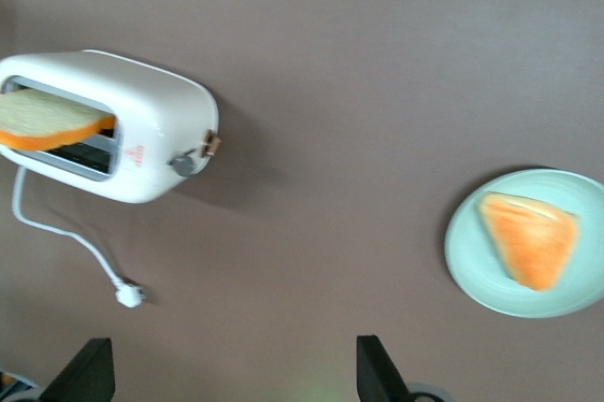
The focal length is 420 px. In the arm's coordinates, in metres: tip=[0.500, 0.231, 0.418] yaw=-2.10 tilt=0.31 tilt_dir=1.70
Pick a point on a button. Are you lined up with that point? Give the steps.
Button: pixel (183, 162)
Where the gripper would land: (335, 135)
Gap right in the image ≈ -0.149 m
Gap up in the image ≈ -0.007 m
Image right, in the arm's axes = (cos(yaw), sin(yaw)) = (cos(-2.10), sin(-2.10)) = (-0.505, -0.863)
Image up, in the arm's axes = (-sin(yaw), cos(yaw)) = (0.863, -0.505)
Move = gap right × image right + gap up × image up = -0.149 × (-0.505, -0.863) + (-0.007) × (0.863, -0.505) = (0.069, 0.132) m
New position = tip + move = (0.500, 0.231) + (0.069, 0.132) = (0.569, 0.363) m
Distance to move = √(0.069² + 0.132²) = 0.149 m
Lined up (within 0.02 m)? 0.149 ≥ 0.02, so no
